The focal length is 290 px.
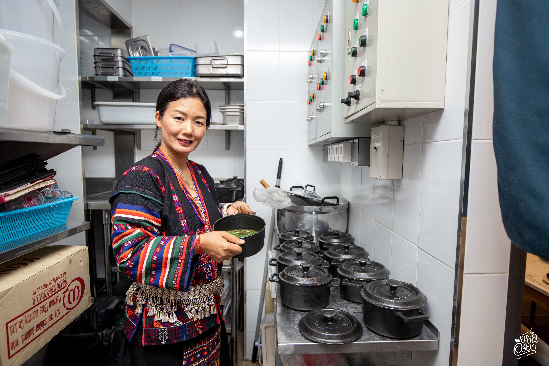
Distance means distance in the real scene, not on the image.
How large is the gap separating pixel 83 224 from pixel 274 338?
3.98 ft

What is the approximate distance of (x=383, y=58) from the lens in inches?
32.2

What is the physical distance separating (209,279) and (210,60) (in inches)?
68.1

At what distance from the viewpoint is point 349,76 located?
110 centimetres

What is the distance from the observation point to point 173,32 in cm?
269

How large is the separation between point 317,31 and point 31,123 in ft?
4.92

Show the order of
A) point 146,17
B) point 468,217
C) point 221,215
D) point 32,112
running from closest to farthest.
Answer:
point 468,217 → point 32,112 → point 221,215 → point 146,17

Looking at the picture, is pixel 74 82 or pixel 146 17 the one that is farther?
pixel 146 17

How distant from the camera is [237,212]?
4.55 ft

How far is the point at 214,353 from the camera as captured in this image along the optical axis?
1.17m

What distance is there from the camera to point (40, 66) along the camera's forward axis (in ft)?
3.35

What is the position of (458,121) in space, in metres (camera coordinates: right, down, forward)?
(0.51, -0.17, 0.80)

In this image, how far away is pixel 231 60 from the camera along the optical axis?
2184mm

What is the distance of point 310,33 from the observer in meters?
2.14

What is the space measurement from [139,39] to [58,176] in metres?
1.29

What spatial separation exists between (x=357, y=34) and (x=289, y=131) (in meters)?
1.20

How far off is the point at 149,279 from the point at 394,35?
39.5 inches

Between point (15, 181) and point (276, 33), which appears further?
point (276, 33)

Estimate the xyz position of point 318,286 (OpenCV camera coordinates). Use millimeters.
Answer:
(156, 365, 1012)

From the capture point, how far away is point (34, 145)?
4.04 ft

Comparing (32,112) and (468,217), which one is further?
(32,112)

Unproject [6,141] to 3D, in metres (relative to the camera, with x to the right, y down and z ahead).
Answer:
(-1.06, -0.17, 1.14)

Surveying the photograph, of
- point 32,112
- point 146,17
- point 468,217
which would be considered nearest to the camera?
point 468,217
